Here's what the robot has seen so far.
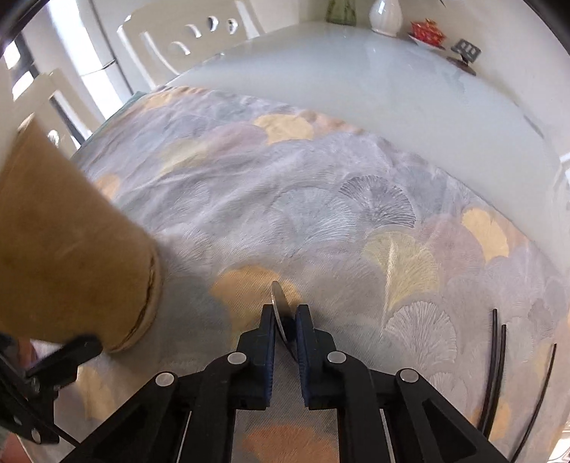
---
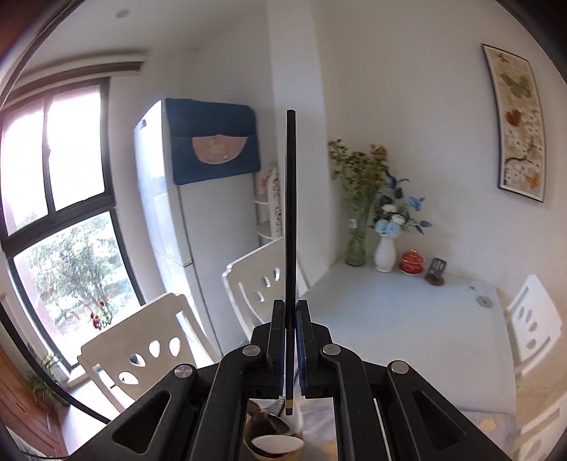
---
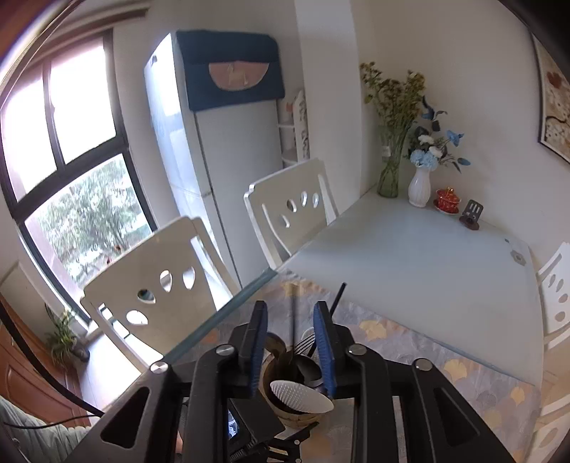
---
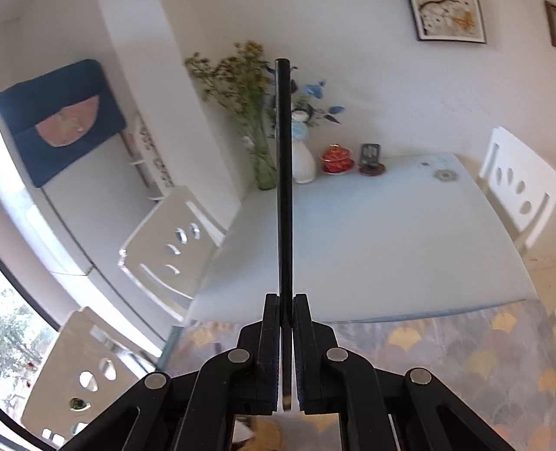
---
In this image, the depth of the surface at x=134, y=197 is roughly 1122 millimeters.
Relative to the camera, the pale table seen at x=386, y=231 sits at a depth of 617 millimeters.
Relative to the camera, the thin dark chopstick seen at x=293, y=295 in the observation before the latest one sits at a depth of 465 millimeters.
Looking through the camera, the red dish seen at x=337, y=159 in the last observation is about 870 millimeters away.
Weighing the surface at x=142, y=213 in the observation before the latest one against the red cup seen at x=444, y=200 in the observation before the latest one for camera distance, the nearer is the red cup seen at x=444, y=200 in the observation before the latest one.
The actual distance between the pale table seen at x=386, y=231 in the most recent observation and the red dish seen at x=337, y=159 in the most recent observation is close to 352 millimeters.
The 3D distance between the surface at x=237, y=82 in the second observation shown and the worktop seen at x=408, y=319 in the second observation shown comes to 1514 millimeters.
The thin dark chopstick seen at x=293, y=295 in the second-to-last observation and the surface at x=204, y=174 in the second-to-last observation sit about 734 millimeters from each other.
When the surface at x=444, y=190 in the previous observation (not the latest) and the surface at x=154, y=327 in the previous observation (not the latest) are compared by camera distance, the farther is the surface at x=444, y=190 in the previous observation (not the latest).
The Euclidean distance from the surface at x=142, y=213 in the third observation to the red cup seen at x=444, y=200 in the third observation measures 1874 millimeters.
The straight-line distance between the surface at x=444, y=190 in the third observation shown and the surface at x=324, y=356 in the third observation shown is 905 millimeters.
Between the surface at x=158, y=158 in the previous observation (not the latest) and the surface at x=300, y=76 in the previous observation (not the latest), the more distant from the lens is the surface at x=158, y=158 in the previous observation (not the latest).
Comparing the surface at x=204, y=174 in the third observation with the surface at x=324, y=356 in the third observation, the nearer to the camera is the surface at x=324, y=356 in the third observation.
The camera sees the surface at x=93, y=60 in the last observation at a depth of 815 millimeters.
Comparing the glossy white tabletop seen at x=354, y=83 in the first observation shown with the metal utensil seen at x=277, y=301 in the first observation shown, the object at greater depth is the glossy white tabletop.
